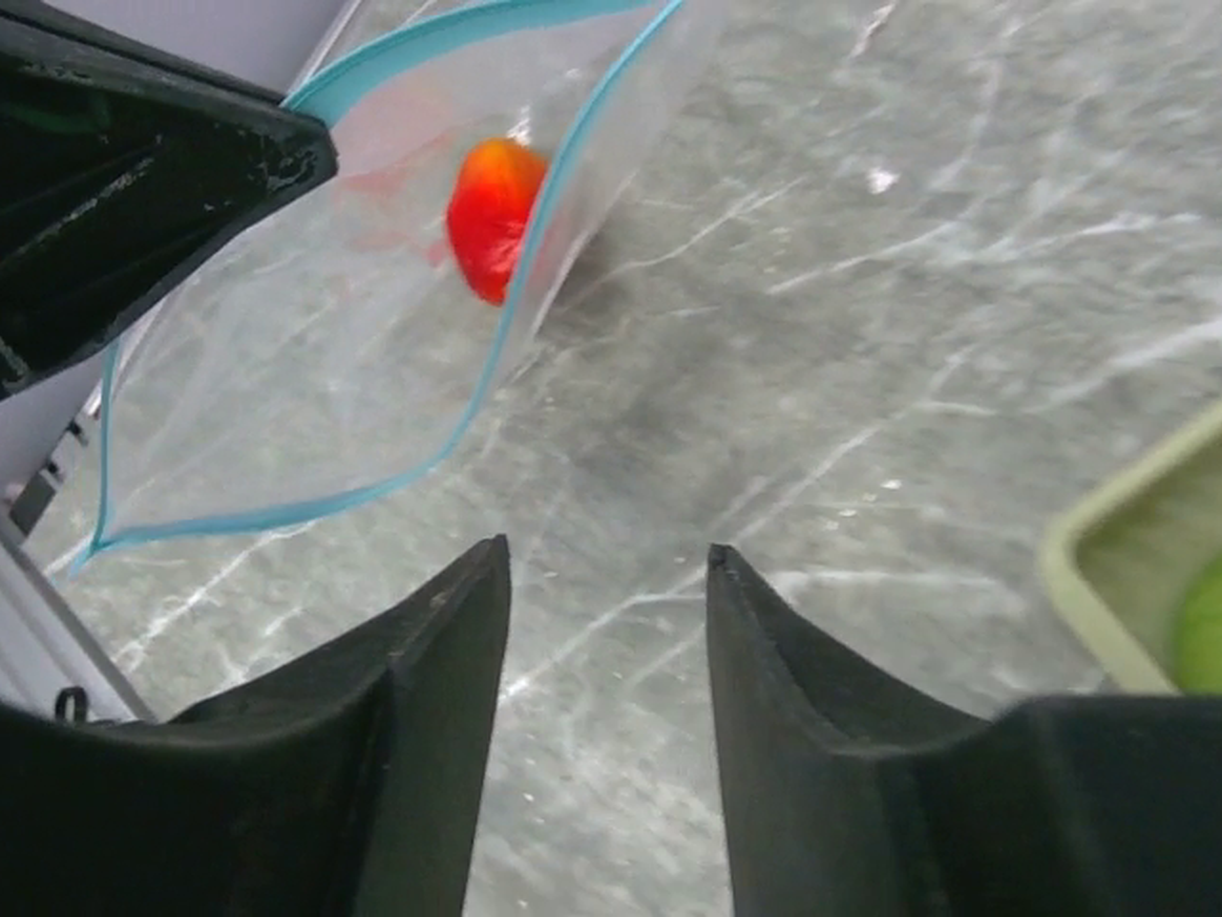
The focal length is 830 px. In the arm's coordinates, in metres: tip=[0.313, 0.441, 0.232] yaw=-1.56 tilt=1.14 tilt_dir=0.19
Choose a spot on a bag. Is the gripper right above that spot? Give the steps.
Bag: pixel (308, 365)
Where the gripper would land: (805, 612)
Gap right in the image ≈ -0.265 m
Gap up in the image ≈ 0.136 m
Image right, in the arm's axes = (cos(yaw), sin(yaw)) = (cos(-1.56), sin(-1.56)) = (0.011, -1.000)
Image up, in the arm's axes = (-sin(yaw), cos(yaw)) = (1.000, 0.011)
Move = gap right * image right + gap up * image up = -0.265 * (0.011, -1.000) + 0.136 * (1.000, 0.011) = (0.133, 0.266) m
Goal = tip + move = (0.313, 0.441) + (0.133, 0.266) = (0.446, 0.707) m
Length of the move = sqrt(0.133^2 + 0.266^2) = 0.297 m
Lined up (within 0.02 m)? 0.297 >= 0.02, so no
